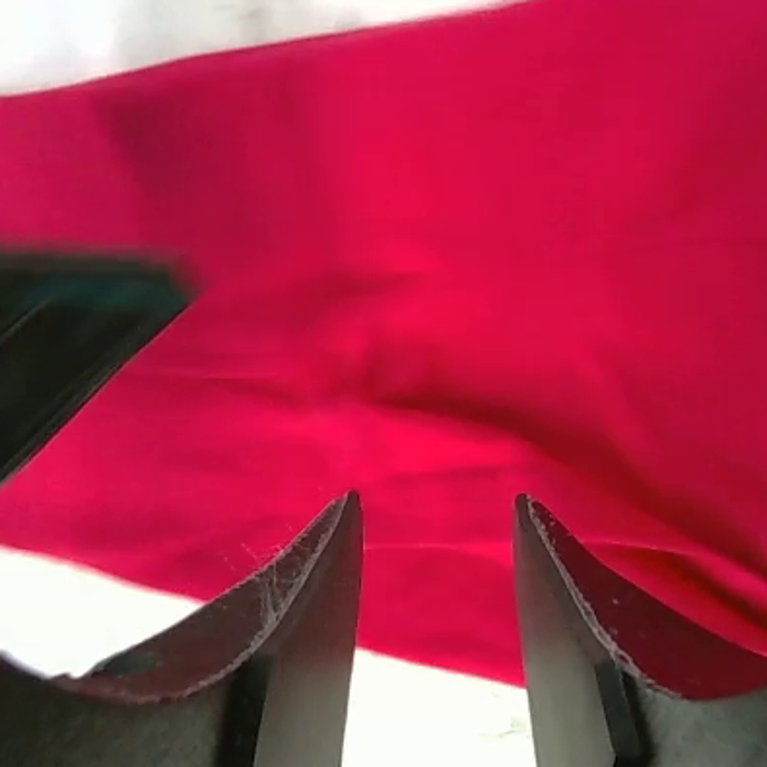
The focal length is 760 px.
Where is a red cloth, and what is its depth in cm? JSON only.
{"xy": [678, 249], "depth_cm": 18.7}
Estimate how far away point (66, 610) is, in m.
0.363
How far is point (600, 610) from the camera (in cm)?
9.1
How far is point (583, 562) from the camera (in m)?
0.110
